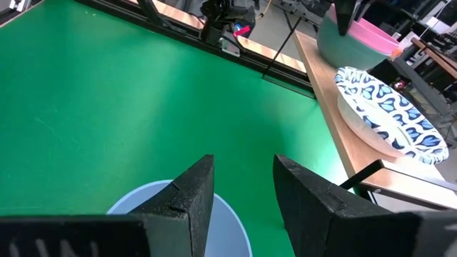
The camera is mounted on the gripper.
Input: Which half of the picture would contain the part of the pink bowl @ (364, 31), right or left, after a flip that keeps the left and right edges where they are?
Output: Right.
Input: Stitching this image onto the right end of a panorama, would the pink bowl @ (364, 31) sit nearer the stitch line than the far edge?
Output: No.
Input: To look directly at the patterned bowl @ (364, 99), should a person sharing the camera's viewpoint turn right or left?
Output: Right.
